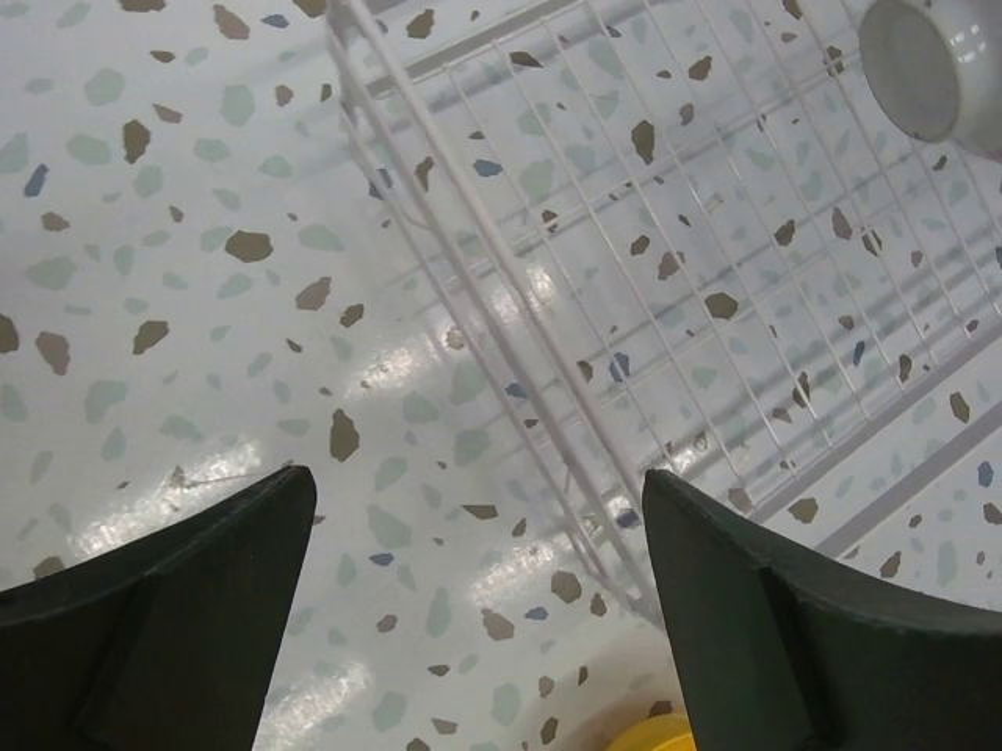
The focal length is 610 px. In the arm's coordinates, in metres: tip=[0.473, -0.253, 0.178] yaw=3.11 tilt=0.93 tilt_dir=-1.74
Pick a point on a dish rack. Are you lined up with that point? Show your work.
Dish rack: at (700, 269)
Where the gripper would land if it went straight down: (430, 453)
Gap right in the picture ~ 0.151 m
Gap up in the picture ~ 0.103 m
Picture right, in the arm's axes = (cos(yaw), sin(yaw)) = (cos(3.11), sin(3.11)) = (-1.000, 0.032)
Picture up, in the arm's axes = (-sin(yaw), cos(yaw)) = (-0.032, -1.000)
Move = gap right * picture right + gap up * picture up = 0.151 * (-1.000, 0.032) + 0.103 * (-0.032, -1.000) = (-0.154, -0.098) m
Target = tip + move = (0.473, -0.253) + (-0.154, -0.098) = (0.319, -0.351) m
Distance to move = sqrt((-0.154)**2 + (-0.098)**2) = 0.183 m
Lined up (within 0.02 m)? 0.183 >= 0.02, so no
